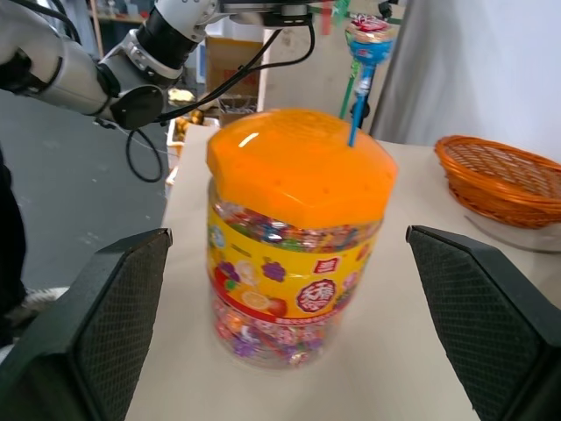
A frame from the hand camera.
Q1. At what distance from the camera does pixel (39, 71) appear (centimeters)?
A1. 28.2 cm

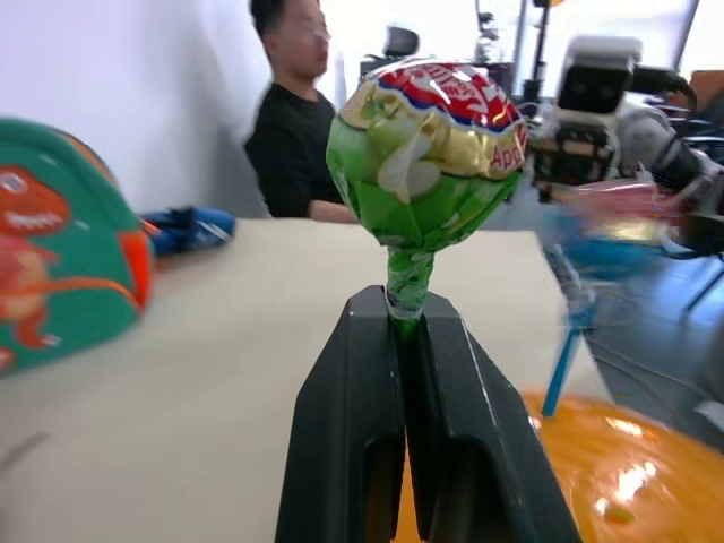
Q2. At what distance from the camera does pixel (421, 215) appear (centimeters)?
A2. 6.9 cm

